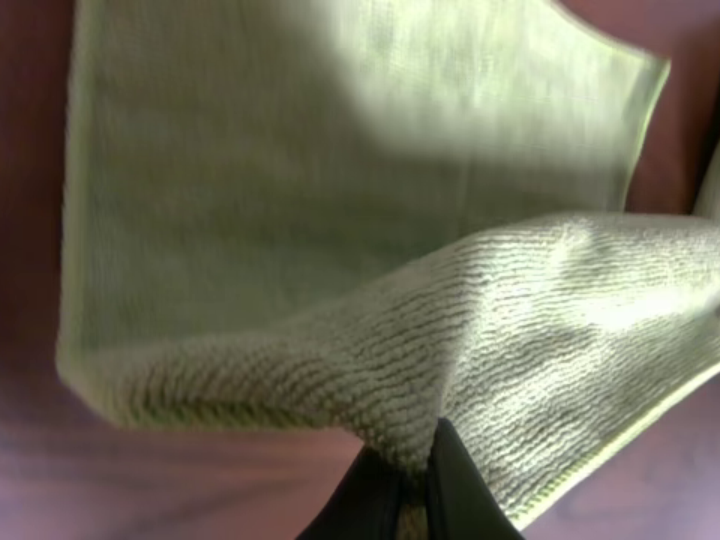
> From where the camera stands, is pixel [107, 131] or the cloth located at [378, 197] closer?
pixel [107, 131]
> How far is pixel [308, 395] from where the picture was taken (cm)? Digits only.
8.3
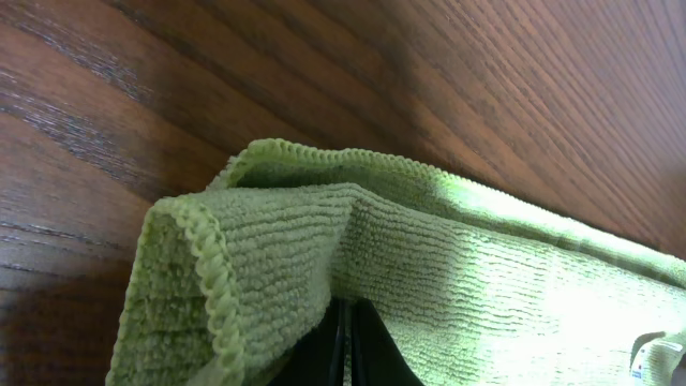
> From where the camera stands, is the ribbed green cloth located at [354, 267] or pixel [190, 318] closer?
pixel [190, 318]
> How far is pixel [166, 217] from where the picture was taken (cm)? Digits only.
6.2
